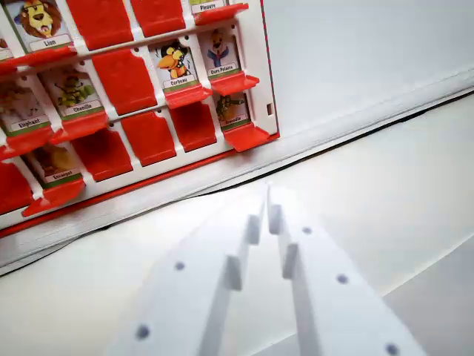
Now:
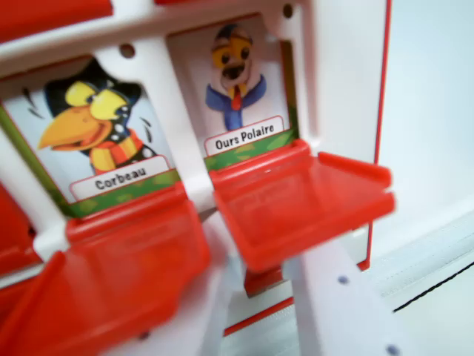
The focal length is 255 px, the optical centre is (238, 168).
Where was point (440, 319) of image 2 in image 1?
[319, 172]
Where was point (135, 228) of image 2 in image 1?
[185, 95]
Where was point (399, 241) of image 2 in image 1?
[297, 131]
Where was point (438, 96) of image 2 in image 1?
[310, 60]
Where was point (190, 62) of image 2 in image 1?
[203, 41]
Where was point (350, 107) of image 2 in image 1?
[257, 58]
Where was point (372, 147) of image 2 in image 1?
[268, 76]
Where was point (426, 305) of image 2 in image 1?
[313, 166]
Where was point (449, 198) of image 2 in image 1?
[323, 112]
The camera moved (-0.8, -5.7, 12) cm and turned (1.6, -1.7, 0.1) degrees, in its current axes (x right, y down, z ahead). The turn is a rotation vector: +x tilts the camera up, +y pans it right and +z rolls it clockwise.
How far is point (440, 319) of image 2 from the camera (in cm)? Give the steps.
Same point in image 1: (319, 172)
Lens distortion: small
Corrected for the turn = (319, 172) rotated by (-1.6, 1.7, -0.1) degrees = (327, 179)
Shift in y = 179 - 319 = -140 px
Pixels from centre = 179 - 168 = 11 px
Depth = (focal length · move down - pixels from centre · move ahead) / shift = (255 · (-5.7) - 11 · 12) / (-140) = (-1453.5 - 132) / (-140) = -1585.5 / (-140) = 11.3 cm
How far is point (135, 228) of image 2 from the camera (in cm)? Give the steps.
Same point in image 1: (185, 95)
Lens distortion: small
Corrected for the turn = (185, 95) rotated by (-1.6, 1.7, -0.1) degrees = (193, 103)
Shift in y = 103 - 228 = -125 px
Pixels from centre = 103 - 168 = -65 px
Depth = (focal length · move down - pixels from centre · move ahead) / shift = (255 · (-5.7) - (-65) · 12) / (-125) = (-1453.5 - (-780)) / (-125) = -673.5 / (-125) = 5.4 cm
